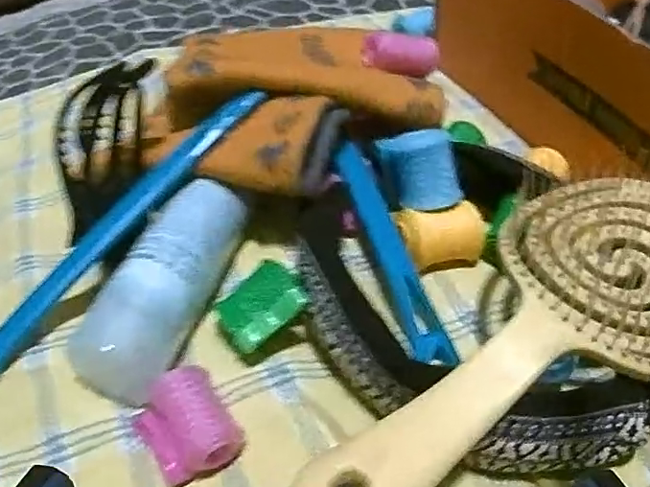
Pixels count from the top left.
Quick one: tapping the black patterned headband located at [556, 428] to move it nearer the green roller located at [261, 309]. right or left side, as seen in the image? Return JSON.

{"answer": "right"}

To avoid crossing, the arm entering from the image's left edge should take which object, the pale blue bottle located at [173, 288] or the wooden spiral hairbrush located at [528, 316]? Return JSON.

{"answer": "the pale blue bottle"}

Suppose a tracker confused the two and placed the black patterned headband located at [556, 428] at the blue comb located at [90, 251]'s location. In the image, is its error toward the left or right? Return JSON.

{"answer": "left"}

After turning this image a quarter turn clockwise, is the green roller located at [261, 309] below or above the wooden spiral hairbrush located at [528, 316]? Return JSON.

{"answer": "above"}

